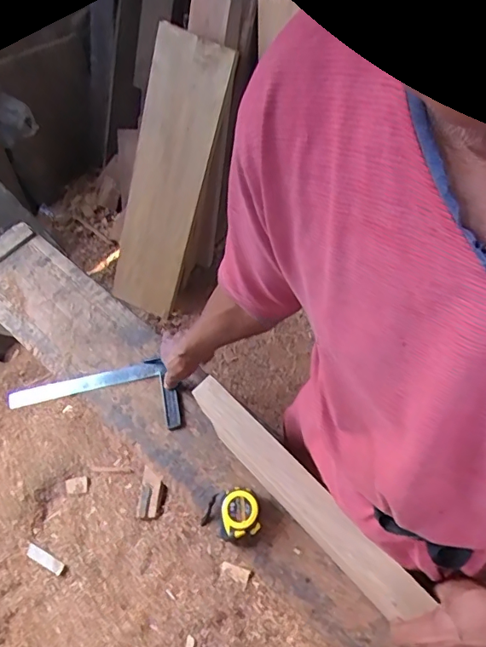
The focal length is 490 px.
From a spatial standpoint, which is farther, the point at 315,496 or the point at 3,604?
the point at 3,604

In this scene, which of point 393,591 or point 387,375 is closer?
point 387,375

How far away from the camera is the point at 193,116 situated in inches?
42.92

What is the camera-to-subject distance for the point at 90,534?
37.33 inches

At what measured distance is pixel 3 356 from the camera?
139.6cm

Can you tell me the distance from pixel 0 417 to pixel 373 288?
123.6 centimetres

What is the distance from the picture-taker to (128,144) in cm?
149.0

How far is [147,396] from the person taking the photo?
84.0cm

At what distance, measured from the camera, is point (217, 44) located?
1.010m

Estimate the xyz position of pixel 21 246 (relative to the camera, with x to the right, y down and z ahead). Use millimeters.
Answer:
(-422, -147, 929)

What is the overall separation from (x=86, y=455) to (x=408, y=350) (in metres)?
0.899

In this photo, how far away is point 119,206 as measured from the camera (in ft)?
5.138

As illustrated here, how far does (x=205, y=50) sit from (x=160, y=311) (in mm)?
692

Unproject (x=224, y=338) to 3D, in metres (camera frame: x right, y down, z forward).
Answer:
(-0.024, 0.019, 0.632)

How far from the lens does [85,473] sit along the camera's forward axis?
1.021 meters

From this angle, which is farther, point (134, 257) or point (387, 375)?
point (134, 257)

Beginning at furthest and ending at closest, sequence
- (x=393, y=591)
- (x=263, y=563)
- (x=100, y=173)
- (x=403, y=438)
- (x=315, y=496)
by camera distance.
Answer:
(x=100, y=173) > (x=263, y=563) > (x=315, y=496) > (x=393, y=591) > (x=403, y=438)

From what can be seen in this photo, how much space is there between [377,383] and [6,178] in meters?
1.190

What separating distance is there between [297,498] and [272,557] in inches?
7.85

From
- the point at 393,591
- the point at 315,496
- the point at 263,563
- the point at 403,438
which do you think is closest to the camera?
the point at 403,438

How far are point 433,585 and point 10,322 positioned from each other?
0.791 metres

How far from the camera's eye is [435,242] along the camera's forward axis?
23.8cm

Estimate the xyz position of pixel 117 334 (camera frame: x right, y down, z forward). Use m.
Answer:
(-0.229, 0.021, 0.888)
